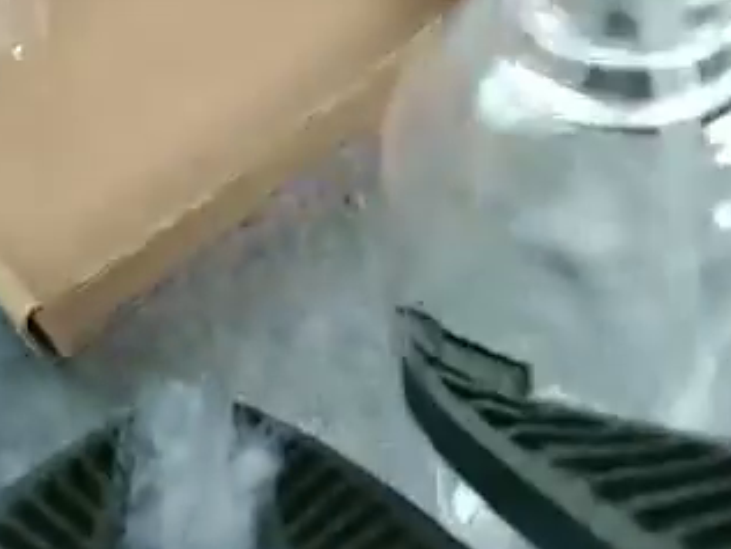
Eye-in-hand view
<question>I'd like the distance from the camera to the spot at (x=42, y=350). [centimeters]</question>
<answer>About 24.6 centimeters</answer>
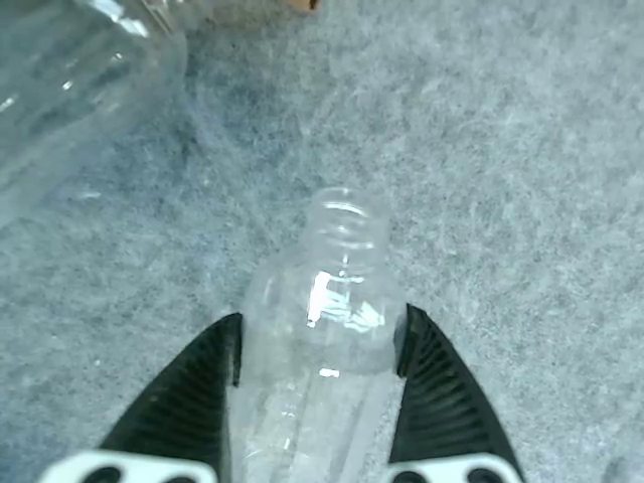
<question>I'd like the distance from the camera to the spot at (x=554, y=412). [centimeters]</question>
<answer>About 19.6 centimeters</answer>
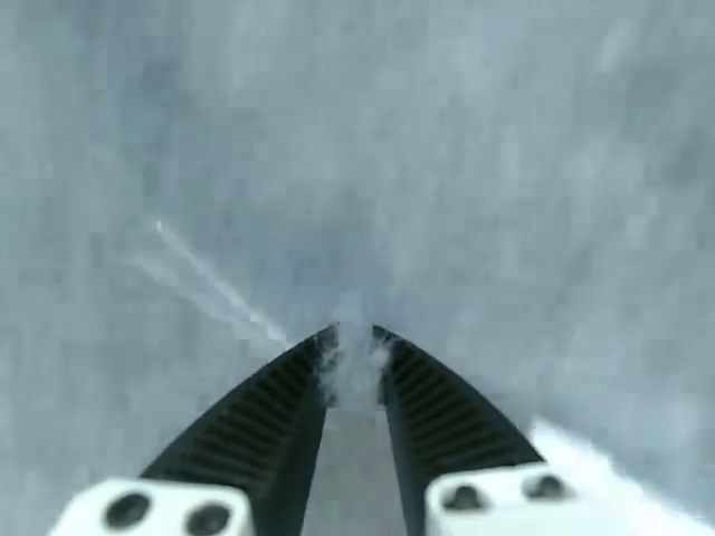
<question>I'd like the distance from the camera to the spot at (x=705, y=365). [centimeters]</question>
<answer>About 10.2 centimeters</answer>
